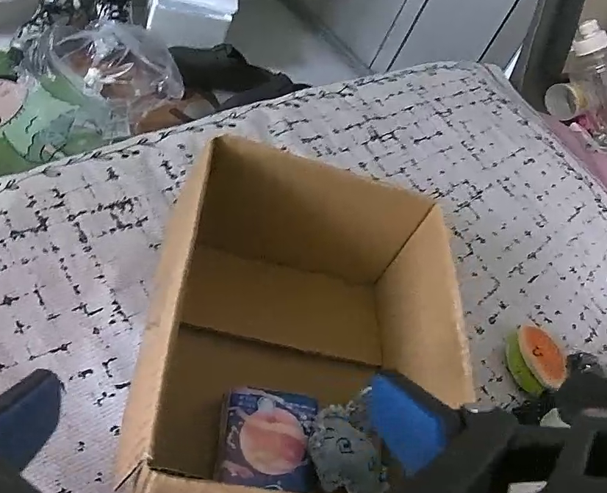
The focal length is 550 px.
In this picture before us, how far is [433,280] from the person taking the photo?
12.48 inches

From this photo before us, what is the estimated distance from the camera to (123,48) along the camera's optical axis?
3.283 feet

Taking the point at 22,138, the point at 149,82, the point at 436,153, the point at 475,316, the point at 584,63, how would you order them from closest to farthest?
the point at 475,316 < the point at 436,153 < the point at 584,63 < the point at 22,138 < the point at 149,82

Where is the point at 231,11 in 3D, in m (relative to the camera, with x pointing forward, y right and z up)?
(1.177, -0.154, 0.543)

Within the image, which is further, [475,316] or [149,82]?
[149,82]

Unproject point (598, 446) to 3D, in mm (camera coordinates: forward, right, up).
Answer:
(85, 55, -36)

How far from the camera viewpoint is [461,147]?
0.549m

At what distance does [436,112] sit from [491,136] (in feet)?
0.245

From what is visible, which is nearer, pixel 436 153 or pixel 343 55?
pixel 436 153

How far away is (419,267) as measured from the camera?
0.337 metres

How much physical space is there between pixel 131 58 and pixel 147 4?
0.879 feet

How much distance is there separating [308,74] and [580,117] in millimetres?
748

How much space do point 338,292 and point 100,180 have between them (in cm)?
18.1

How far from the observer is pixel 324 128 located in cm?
47.9

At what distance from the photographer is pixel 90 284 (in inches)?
12.36

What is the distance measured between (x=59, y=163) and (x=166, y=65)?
2.503ft

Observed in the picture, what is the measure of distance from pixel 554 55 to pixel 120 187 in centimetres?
69.9

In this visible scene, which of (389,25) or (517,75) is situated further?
(389,25)

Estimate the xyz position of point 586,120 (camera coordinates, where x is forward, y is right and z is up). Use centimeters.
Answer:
(80.3, 47.3, 20.2)

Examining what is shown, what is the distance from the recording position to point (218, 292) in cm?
34.3

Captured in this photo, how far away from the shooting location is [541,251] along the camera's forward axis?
505 mm

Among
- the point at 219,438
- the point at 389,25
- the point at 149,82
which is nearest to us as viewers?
the point at 219,438

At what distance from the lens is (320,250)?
14.36 inches
